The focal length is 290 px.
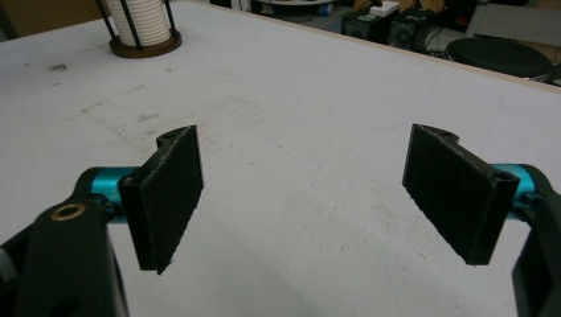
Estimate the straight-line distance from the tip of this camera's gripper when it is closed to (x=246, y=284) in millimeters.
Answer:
91

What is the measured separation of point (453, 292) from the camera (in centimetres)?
16.3

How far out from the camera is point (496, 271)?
0.172 meters

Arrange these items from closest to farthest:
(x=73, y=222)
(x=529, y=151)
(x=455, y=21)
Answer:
1. (x=73, y=222)
2. (x=529, y=151)
3. (x=455, y=21)

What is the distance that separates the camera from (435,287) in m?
0.165

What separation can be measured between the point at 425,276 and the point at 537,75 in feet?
3.399

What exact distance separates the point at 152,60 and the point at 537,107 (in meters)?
0.480

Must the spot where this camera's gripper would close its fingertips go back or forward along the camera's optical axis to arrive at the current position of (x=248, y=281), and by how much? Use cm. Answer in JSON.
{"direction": "forward", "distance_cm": 5.6}

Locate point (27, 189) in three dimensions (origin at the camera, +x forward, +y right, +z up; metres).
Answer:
(0.225, -0.199, -0.025)

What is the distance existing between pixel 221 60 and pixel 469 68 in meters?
0.337

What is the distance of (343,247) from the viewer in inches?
7.25

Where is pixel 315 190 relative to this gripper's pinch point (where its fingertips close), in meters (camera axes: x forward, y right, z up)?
(0.108, 0.018, -0.019)

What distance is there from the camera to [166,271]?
0.173 metres

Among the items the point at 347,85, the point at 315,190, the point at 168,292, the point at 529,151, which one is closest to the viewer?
the point at 168,292

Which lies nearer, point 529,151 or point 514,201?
point 514,201

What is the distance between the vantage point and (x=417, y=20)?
152.1cm

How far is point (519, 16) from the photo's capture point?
138.1cm

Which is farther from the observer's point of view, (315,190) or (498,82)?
(498,82)

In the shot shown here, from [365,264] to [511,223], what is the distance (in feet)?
0.364

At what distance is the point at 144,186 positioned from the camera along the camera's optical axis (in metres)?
0.070

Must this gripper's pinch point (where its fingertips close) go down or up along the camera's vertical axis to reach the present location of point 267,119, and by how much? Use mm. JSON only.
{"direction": "up", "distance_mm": 46}

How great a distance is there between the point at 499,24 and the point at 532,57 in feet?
2.161

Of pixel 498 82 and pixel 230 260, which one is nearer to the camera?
pixel 230 260

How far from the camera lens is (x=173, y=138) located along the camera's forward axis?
0.314 feet

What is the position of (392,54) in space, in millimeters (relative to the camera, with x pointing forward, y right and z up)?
(417, 163, 150)

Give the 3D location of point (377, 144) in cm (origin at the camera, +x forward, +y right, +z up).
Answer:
(26.2, 8.9, 1.2)

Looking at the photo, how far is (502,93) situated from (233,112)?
0.310m
